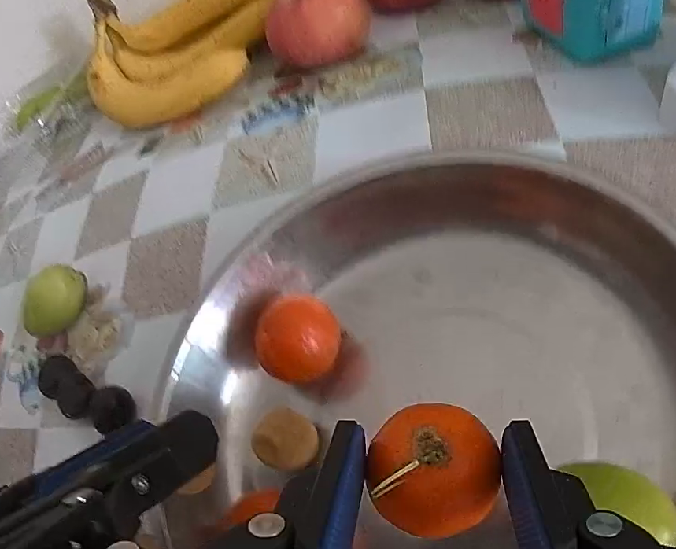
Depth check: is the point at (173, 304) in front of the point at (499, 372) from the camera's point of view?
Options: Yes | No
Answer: No
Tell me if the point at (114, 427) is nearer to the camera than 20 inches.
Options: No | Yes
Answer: Yes
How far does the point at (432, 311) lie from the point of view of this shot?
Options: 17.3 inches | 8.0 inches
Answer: 8.0 inches
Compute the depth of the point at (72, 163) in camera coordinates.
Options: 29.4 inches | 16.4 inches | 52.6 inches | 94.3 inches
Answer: 16.4 inches
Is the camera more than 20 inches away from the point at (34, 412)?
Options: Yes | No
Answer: No
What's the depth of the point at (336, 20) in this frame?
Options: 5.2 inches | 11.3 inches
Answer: 11.3 inches
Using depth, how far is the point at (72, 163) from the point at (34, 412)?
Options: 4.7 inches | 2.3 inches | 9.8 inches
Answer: 9.8 inches
